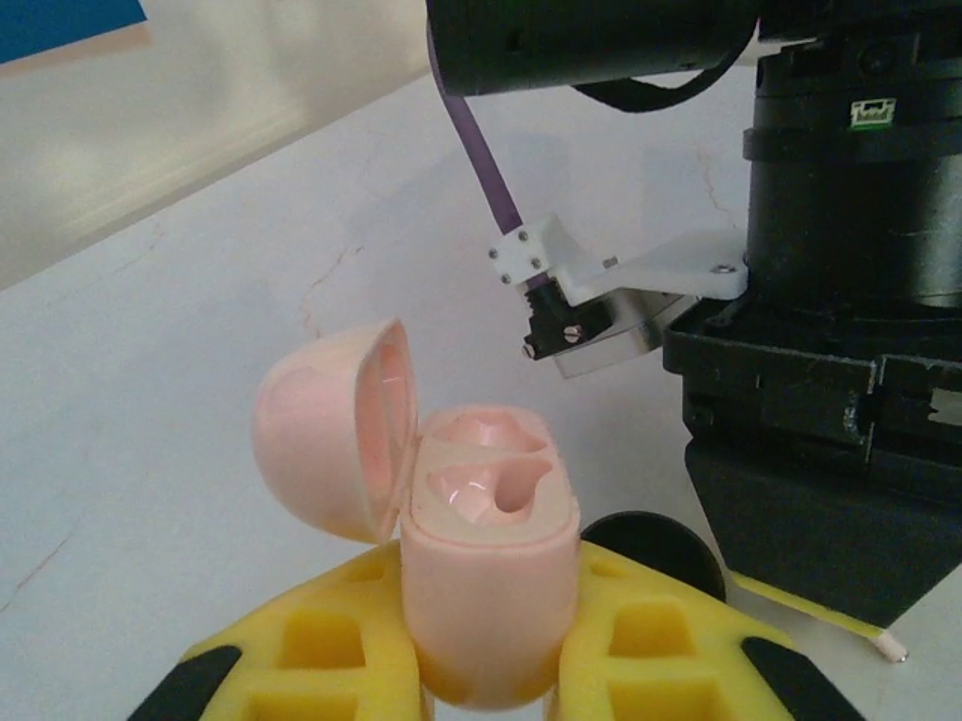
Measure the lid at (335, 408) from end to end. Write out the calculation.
Real span ~ 2.5 cm
Edges: (335, 335), (335, 535)
Apparent span = 535 - 335 = 200 px
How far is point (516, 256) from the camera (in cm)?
17.9
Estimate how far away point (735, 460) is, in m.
0.14
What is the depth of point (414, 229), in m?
0.41
